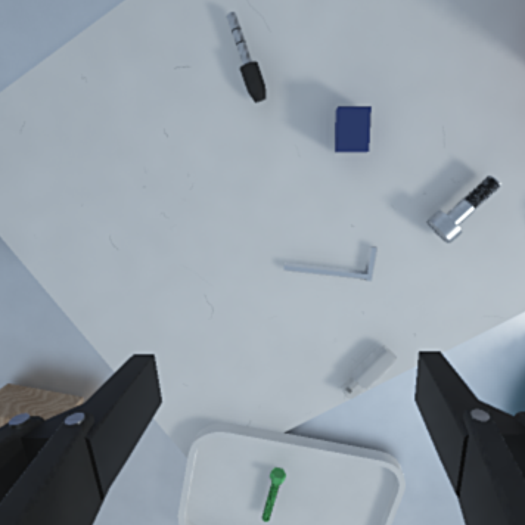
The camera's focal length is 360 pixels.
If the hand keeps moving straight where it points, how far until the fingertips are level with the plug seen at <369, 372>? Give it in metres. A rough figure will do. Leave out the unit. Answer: 0.13
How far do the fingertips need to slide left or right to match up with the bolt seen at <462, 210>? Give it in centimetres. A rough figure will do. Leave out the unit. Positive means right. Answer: 11
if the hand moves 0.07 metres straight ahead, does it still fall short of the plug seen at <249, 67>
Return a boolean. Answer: true
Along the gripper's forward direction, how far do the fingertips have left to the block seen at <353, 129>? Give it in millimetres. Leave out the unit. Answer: 124
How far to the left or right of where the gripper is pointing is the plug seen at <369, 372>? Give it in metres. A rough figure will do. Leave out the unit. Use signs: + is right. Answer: 0.06
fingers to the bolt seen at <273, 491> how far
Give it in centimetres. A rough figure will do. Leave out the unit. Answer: 24
